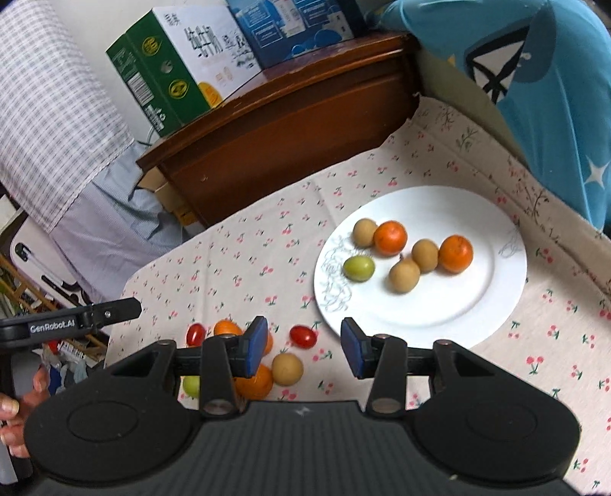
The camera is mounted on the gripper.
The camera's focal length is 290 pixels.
### For my lab report, what is the width of the green fruit at (x=359, y=267)?
about 1.2 inches

### So how far away from us is the tan round fruit at (x=425, y=252) in this picture?
about 9.1 inches

### Find the depth of the white plate.
about 7.9 inches

